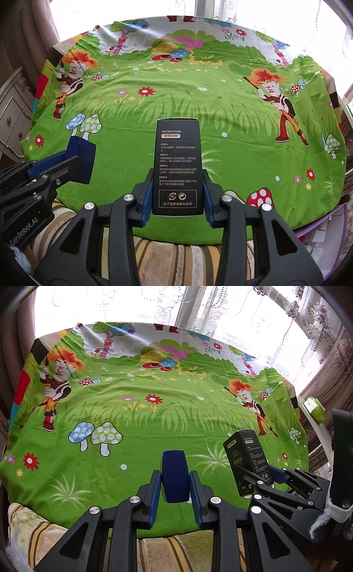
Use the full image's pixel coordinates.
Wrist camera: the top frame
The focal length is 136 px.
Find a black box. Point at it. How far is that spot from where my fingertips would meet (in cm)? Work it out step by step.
Where the fingertips would meet: at (179, 174), depth ≈ 12.9 cm
Black box: at (177, 167), depth ≈ 10.1 cm
Forward = object depth − fingertip depth = 10.1 − 12.9 = -2.8 cm
Right of the fingertips ≈ -0.2 cm
Down from the fingertips ≈ -1.3 cm
Total distance = √(forward² + right² + down²) = √((-2.8)² + (-0.2)² + (-1.3)²) = 3.1 cm
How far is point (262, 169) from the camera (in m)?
0.19
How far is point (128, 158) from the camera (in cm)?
20.0
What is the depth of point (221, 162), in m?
0.20
